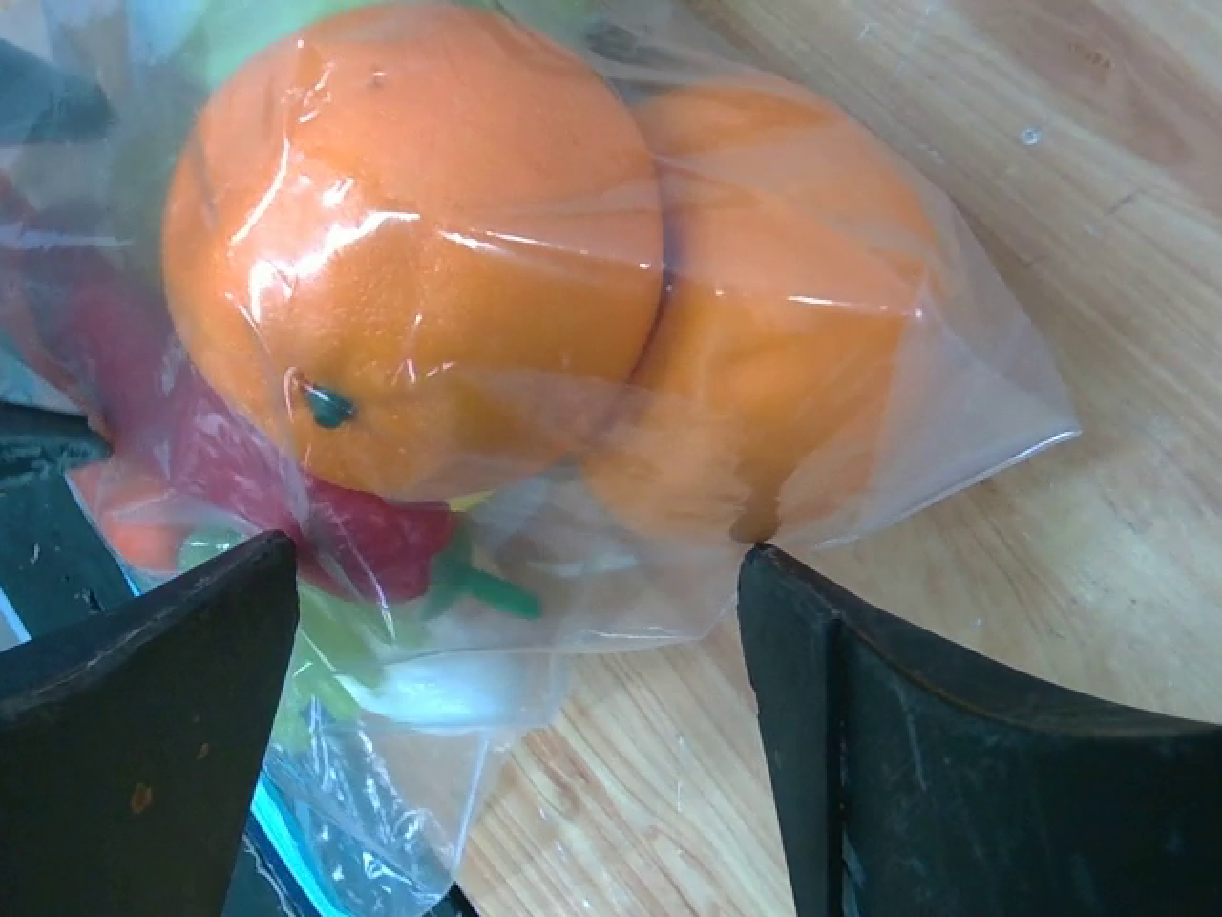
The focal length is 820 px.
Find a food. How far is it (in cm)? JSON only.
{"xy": [734, 457], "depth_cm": 12.7}
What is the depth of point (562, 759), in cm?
23.2
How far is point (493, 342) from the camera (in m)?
0.113
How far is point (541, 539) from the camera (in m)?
0.143
